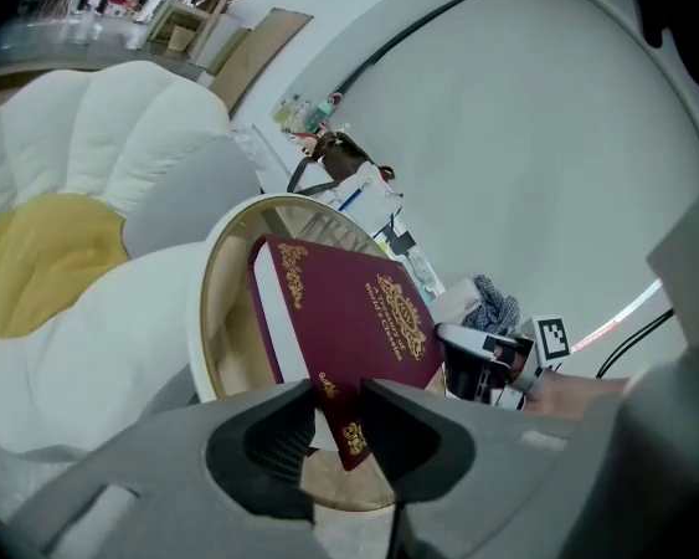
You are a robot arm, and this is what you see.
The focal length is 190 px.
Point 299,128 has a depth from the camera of 82.1 centimetres.
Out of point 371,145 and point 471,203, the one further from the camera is point 371,145.
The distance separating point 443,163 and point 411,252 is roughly 42.8 centimetres.
